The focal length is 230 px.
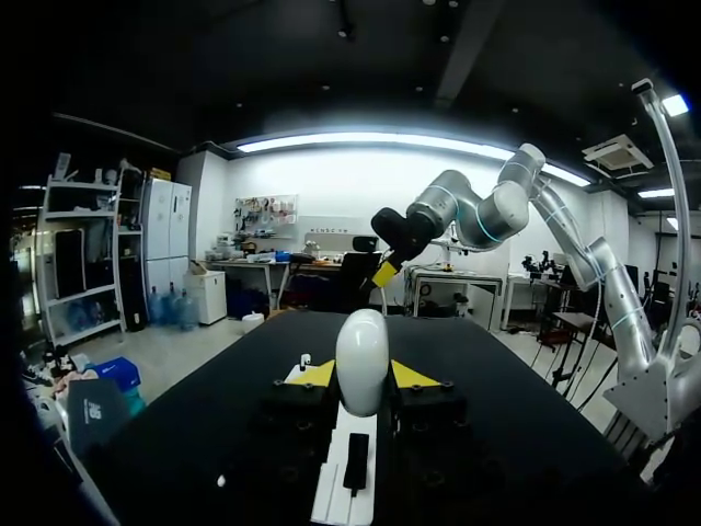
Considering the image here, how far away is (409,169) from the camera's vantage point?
3.076 m

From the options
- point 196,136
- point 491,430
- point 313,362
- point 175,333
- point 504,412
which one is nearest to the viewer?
point 491,430

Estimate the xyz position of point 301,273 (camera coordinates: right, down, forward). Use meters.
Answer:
(-0.821, -0.032, 2.859)

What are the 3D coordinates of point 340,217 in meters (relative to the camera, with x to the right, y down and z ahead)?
(-0.375, -0.829, 3.200)

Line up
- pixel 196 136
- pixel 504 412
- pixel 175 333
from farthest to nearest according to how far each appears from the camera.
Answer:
pixel 196 136, pixel 175 333, pixel 504 412

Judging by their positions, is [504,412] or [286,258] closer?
[504,412]

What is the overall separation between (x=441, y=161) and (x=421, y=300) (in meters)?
2.080

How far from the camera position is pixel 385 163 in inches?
121.75

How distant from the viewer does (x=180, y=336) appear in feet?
6.117

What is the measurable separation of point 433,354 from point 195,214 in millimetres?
3703

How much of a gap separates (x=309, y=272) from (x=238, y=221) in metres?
1.673

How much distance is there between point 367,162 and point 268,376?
330.4 cm

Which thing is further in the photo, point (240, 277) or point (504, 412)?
point (240, 277)

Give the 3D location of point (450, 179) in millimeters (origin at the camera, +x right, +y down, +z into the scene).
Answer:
(198, -228, 485)

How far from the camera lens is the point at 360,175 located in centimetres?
312.9

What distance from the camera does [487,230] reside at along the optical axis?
425mm

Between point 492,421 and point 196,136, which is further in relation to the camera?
point 196,136

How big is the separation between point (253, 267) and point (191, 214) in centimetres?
138.9

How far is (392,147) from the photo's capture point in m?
3.064

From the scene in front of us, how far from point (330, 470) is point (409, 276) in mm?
2652

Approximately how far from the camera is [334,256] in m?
3.126

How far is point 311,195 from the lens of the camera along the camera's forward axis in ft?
10.478

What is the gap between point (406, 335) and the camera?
0.622m
